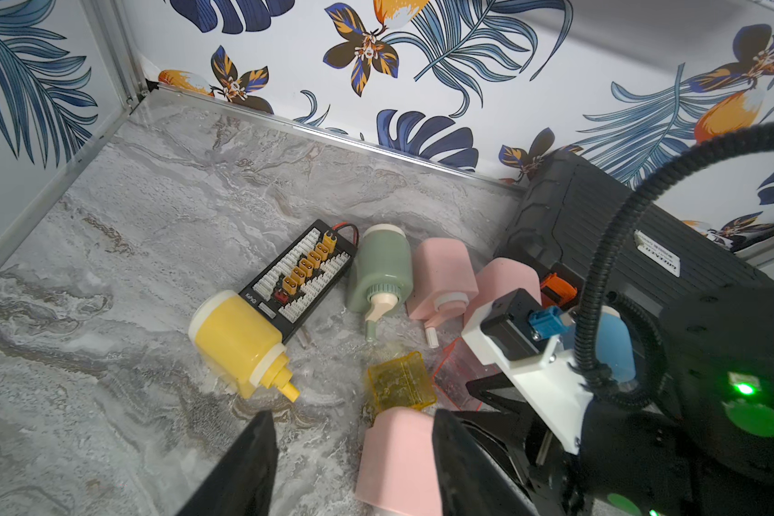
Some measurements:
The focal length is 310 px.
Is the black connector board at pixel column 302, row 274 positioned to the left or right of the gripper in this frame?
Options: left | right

left

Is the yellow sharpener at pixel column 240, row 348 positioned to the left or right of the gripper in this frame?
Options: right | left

left

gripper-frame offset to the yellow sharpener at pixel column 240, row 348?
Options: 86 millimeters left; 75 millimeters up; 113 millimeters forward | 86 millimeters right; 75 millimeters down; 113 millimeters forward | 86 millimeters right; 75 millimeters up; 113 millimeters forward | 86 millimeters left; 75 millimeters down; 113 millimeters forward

86 millimeters left; 75 millimeters down; 113 millimeters forward

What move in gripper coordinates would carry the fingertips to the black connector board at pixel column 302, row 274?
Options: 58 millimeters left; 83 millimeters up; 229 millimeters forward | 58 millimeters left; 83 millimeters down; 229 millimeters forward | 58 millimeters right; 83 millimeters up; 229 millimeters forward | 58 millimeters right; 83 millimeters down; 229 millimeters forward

58 millimeters left; 83 millimeters down; 229 millimeters forward

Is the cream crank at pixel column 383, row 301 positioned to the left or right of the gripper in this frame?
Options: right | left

right

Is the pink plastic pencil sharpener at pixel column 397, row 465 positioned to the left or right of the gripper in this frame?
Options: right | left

right

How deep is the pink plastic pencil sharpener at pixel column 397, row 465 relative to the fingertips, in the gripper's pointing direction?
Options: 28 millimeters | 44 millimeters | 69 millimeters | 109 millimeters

69 millimeters

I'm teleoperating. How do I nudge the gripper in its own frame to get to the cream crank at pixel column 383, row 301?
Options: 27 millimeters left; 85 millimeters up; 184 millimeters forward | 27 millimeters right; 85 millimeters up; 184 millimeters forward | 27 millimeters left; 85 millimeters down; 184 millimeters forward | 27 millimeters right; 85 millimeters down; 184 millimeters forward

27 millimeters right; 85 millimeters down; 184 millimeters forward

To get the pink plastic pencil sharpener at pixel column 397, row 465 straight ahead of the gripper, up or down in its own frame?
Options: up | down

down

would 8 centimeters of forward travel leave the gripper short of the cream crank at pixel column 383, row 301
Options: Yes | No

Yes

